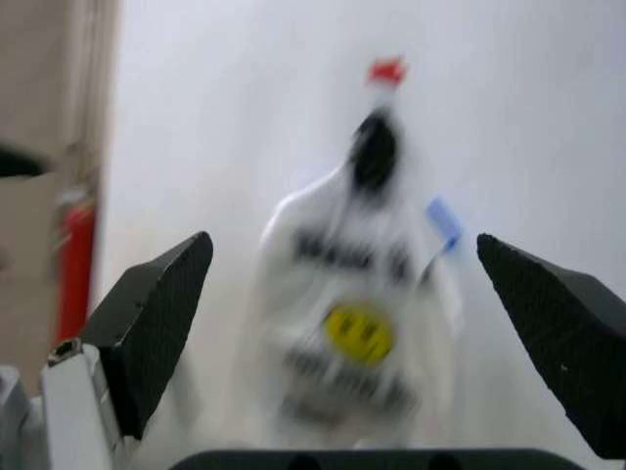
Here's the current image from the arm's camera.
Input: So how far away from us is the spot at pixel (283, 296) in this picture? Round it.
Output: Around 57 cm.
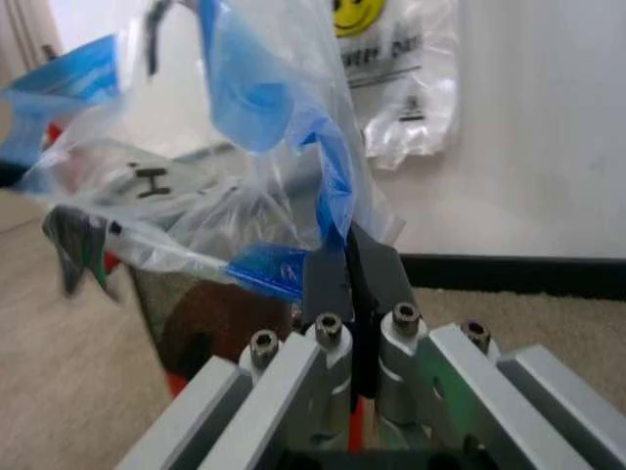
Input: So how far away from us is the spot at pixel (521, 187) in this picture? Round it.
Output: Around 47 cm.
